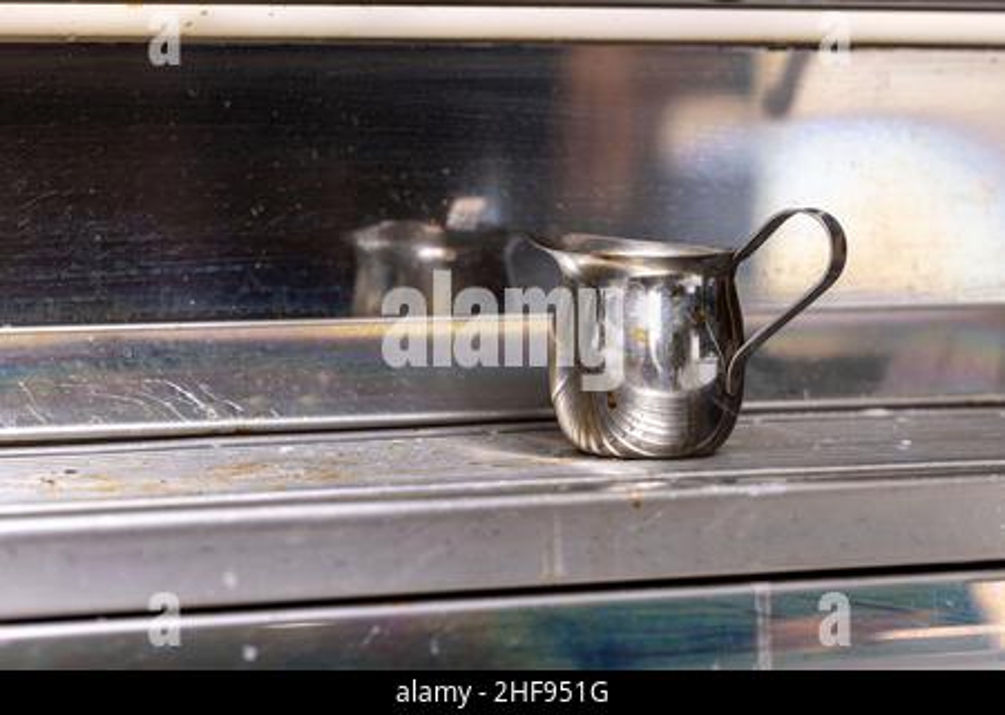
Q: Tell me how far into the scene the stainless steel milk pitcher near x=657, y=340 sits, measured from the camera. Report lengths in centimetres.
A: 68.3 cm
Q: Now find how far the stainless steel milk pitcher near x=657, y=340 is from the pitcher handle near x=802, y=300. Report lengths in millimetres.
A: 51 mm
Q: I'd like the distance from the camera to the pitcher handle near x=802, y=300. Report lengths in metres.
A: 0.691 m
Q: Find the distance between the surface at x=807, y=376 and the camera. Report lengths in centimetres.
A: 81.8 cm
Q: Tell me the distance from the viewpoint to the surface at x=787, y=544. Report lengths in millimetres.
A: 627 mm
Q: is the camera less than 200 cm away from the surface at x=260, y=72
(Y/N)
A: Y
